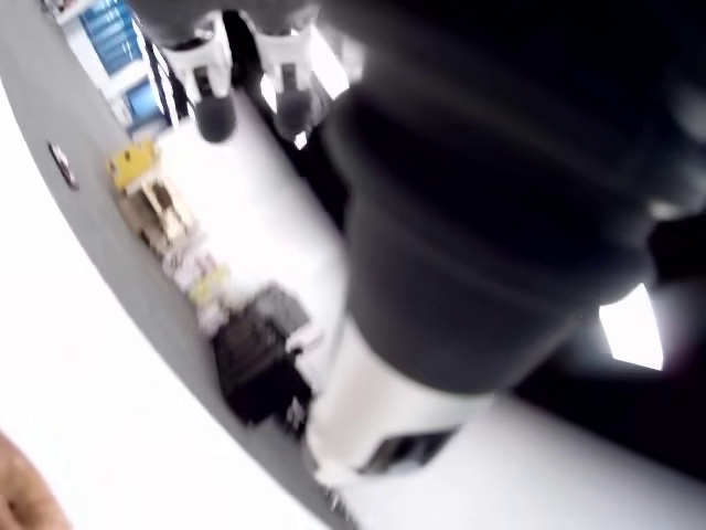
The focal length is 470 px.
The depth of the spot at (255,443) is 351.4 centimetres.
